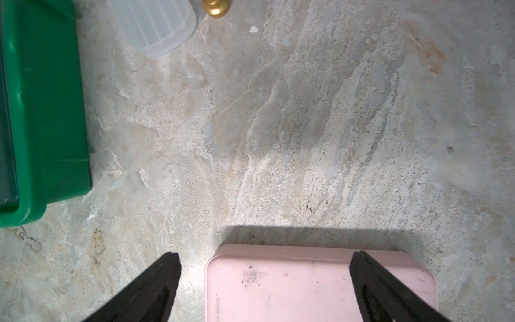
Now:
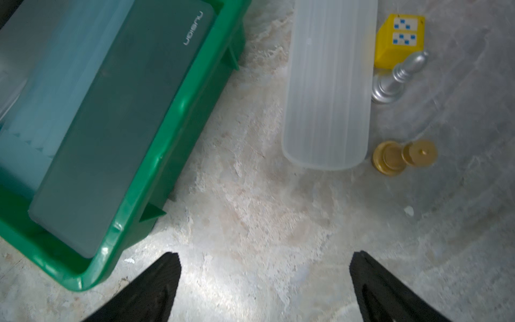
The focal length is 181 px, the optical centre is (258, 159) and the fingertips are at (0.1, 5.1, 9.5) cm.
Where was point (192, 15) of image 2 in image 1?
out of view
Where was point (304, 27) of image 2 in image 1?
out of view
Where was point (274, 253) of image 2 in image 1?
[183, 131]
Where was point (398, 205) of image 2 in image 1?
[244, 31]
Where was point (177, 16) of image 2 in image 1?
out of view
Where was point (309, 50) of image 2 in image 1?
out of view
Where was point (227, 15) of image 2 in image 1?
out of view
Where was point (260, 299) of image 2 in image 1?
[192, 169]
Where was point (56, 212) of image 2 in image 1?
out of view
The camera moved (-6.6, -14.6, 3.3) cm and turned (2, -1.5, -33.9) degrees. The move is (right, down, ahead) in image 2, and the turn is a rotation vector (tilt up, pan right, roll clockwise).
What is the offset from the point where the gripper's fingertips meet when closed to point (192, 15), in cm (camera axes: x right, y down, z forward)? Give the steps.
In image 1: out of view, so can't triangulate
Depth by eye ≈ 14.9 cm
Right of the camera ≈ -5.5 cm
Down from the camera ≈ -11.1 cm
Offset = (right, down, depth) - fingertips = (-5.5, -11.1, 14.9) - (0.1, 5.1, 9.5) = (-5.6, -16.2, 5.4) cm
Would the fingertips close on that exact spot? no
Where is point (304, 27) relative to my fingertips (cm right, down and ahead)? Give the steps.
In image 1: out of view, so can't triangulate
Depth by eye ≈ 17.2 cm
Right of the camera ≈ 4.3 cm
Down from the camera ≈ -11.7 cm
Offset = (right, down, depth) - fingertips = (4.3, -11.7, 17.2) - (0.1, 5.1, 9.5) = (4.2, -16.8, 7.7) cm
Would the fingertips close on that exact spot? no
